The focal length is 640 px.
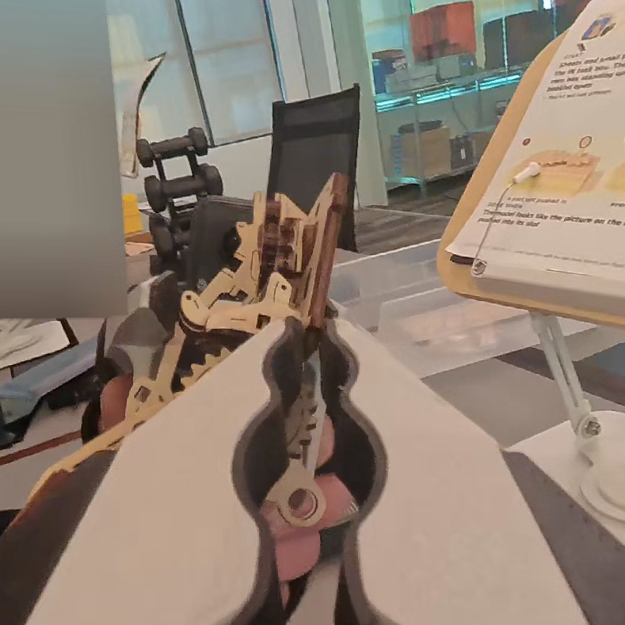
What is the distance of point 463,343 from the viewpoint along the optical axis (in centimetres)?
72.1

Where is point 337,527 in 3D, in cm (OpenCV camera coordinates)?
(1.8, 16.8, 46.9)

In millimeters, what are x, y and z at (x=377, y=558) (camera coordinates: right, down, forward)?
(8, 31, 74)

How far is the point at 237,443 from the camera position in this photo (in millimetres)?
94

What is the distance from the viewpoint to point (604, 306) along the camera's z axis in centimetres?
38.3

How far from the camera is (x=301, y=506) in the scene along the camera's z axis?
0.17 m

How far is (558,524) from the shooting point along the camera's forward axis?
8.0 centimetres

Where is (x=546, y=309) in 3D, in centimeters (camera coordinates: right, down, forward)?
(15.4, 0.3, 42.5)

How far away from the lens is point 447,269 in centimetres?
51.0

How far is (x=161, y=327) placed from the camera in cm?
16.0

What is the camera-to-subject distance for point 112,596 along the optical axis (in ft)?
0.23

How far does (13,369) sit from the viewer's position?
1.03 m
